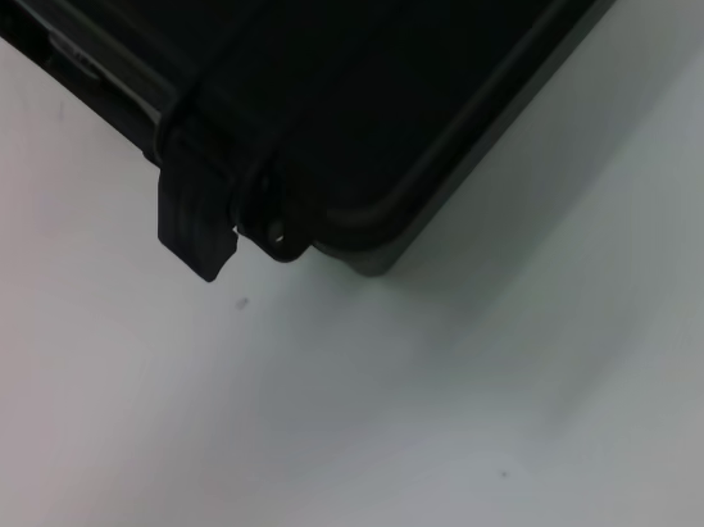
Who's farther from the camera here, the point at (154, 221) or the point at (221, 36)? point at (154, 221)
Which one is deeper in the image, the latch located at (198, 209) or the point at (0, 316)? point at (0, 316)
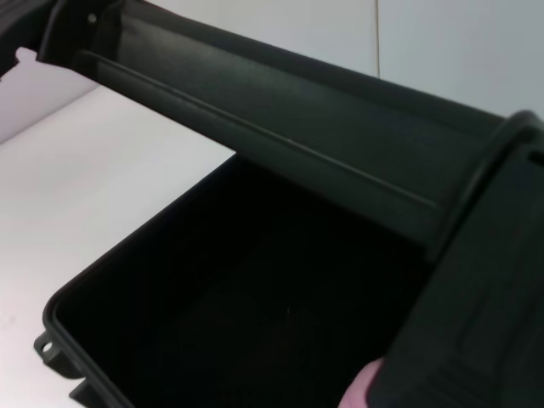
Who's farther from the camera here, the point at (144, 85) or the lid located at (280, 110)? point at (144, 85)
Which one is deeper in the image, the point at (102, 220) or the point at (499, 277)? point at (102, 220)
